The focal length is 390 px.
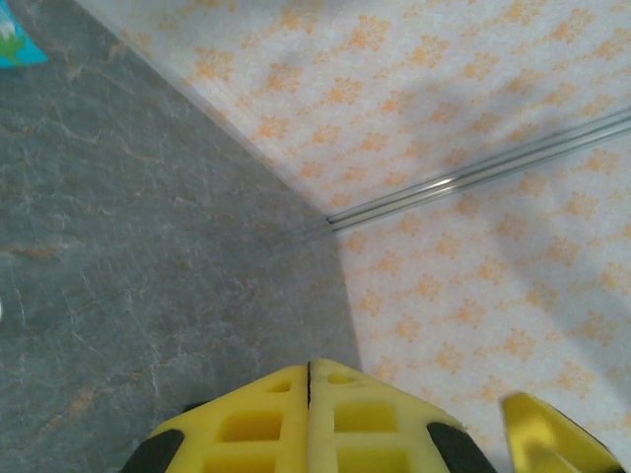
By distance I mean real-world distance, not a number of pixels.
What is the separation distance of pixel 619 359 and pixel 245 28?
2.430ft

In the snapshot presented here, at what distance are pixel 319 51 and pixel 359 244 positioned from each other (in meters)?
0.474

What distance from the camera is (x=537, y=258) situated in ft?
2.345

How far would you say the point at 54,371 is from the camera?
23.3cm

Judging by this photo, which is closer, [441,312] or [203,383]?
[203,383]

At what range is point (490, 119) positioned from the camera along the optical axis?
2.216 feet

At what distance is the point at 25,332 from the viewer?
0.225 meters

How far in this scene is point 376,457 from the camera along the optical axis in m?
0.058

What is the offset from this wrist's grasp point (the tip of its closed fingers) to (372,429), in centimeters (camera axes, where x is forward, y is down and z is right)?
(-2.1, 0.2, 1.0)

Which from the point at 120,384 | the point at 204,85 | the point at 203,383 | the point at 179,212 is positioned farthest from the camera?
the point at 204,85

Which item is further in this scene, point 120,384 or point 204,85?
point 204,85

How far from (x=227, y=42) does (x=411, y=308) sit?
0.586 m

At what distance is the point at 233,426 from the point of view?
7.1 cm

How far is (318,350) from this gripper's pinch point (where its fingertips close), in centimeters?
51.6

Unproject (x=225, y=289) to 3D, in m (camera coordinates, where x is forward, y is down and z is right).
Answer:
(0.421, 0.056, -0.093)

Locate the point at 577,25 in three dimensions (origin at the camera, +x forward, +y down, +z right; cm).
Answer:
(52.1, -28.8, 36.1)

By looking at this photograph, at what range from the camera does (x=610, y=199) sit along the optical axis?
2.267 ft

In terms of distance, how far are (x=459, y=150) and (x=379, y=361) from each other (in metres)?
0.446

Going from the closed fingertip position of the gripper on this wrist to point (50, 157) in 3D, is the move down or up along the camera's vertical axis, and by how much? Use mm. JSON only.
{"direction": "up", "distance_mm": 92}

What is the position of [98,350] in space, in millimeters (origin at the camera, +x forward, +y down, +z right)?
(263, 77, -146)

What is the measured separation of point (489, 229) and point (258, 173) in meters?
0.477

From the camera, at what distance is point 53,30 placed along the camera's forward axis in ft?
1.035

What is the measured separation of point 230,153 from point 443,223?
488 mm

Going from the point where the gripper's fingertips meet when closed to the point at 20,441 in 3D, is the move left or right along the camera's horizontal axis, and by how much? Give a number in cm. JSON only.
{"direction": "left", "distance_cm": 15.7}

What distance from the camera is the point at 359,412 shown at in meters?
0.071

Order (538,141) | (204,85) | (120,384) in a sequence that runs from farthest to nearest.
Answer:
1. (538,141)
2. (204,85)
3. (120,384)

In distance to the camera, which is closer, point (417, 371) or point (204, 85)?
point (204, 85)
